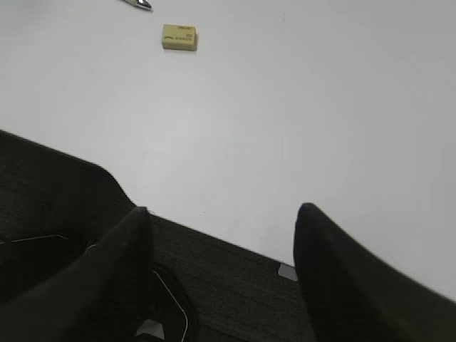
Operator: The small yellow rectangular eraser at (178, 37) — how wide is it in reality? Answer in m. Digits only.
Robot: 0.03
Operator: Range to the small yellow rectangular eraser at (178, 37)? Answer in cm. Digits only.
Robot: 34
